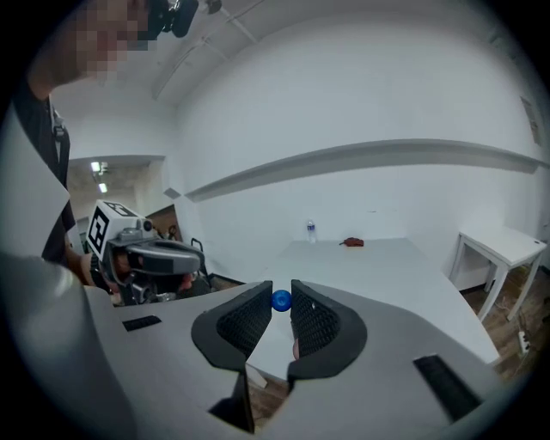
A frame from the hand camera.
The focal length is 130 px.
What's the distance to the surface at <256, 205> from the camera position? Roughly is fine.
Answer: Roughly 118 cm.
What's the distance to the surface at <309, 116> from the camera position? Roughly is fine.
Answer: Roughly 71 cm.
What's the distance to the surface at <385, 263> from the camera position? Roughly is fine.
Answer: Roughly 52 cm.
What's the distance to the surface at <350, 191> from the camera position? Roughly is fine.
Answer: Roughly 79 cm.
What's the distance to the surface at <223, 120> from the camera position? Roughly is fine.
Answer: Roughly 102 cm.
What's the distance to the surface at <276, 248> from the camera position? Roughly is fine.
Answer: Roughly 120 cm.
